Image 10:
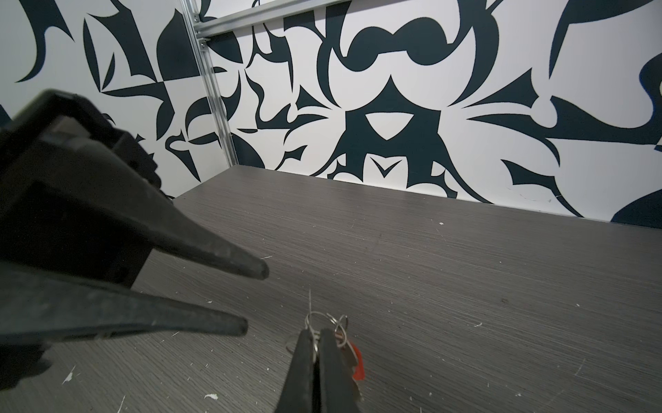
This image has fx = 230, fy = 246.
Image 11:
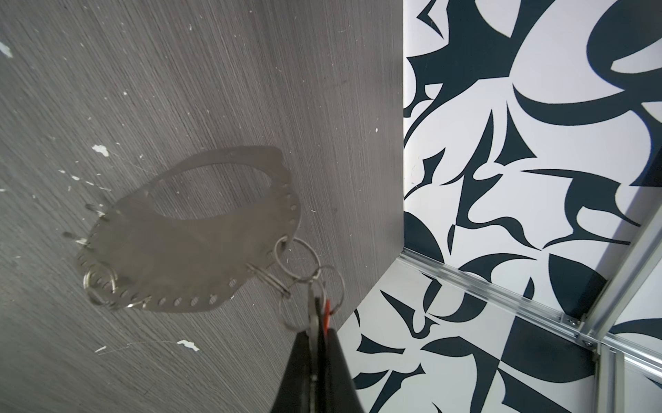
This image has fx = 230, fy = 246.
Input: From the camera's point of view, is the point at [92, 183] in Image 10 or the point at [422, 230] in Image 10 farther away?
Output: The point at [422, 230] in Image 10 sits farther back.
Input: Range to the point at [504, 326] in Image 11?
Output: About 23.2 inches from the camera.
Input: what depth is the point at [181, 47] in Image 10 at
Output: About 27.2 inches from the camera.
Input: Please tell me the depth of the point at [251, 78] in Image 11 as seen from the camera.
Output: That's 10.4 inches.
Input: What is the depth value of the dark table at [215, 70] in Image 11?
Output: 9.4 inches or so.
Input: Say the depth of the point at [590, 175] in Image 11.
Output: Close to 15.5 inches.
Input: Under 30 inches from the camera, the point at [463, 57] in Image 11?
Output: yes
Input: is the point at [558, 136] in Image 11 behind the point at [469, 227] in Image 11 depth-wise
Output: no
